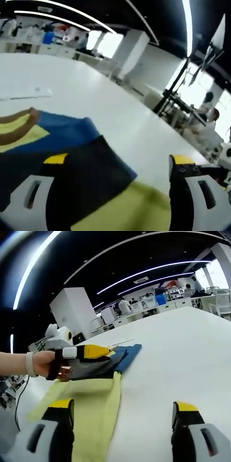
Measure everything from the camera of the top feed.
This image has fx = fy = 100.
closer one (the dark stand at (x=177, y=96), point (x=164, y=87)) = The dark stand at (x=177, y=96).
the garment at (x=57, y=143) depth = 0.13m.
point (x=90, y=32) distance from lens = 4.43m.
